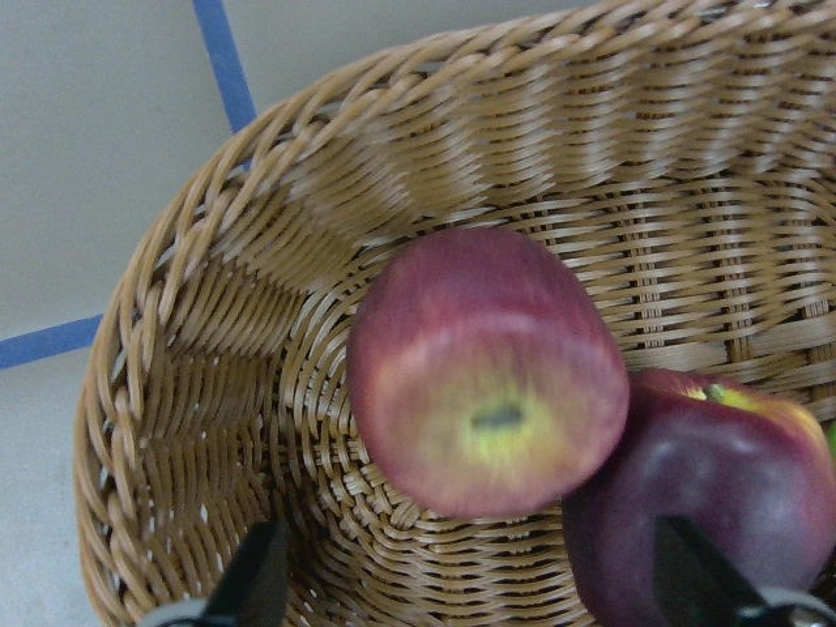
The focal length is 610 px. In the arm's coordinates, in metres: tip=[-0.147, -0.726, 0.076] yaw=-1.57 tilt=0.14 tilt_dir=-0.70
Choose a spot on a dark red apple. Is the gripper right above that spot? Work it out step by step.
Dark red apple: pixel (486, 372)
Spot straight below the gripper: (460, 521)
Error right in the picture ≈ 0.005 m
Error up in the picture ≈ 0.043 m
Picture right, in the arm's axes = (cos(yaw), sin(yaw)) = (cos(-1.57), sin(-1.57)) = (0.001, -1.000)
Picture up, in the arm's axes = (-sin(yaw), cos(yaw)) = (1.000, 0.001)
Move = error right × picture right + error up × picture up = 0.005 × (0.001, -1.000) + 0.043 × (1.000, 0.001) = (0.043, -0.005) m
Goal = tip + move = (-0.147, -0.726) + (0.043, -0.005) = (-0.104, -0.731) m
Length of the move = √(0.043² + (-0.005)²) = 0.043 m
Lined up (within 0.02 m)? 0.043 ≥ 0.02, so no
